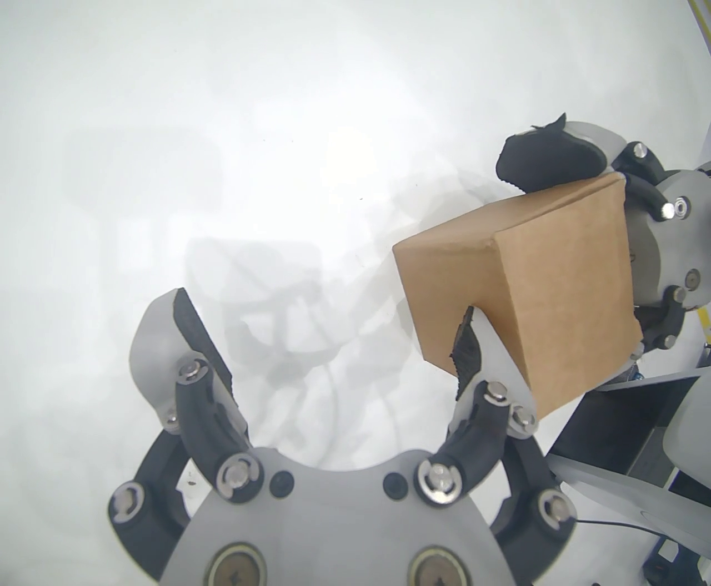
Question: For this image, determine the depth of the surface at column 55, row 349. Tell me briefly.
Answer: About 12.0 cm.

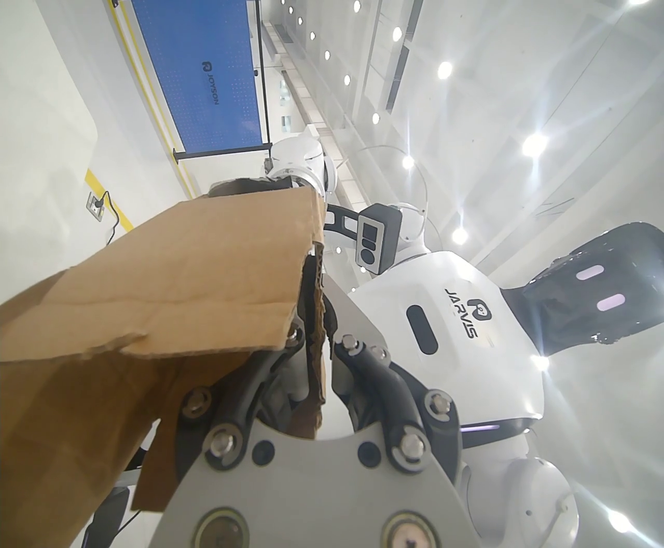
Question: For this image, determine the depth of the surface at column 182, row 56. Tell me briefly.
Answer: About 205.9 cm.

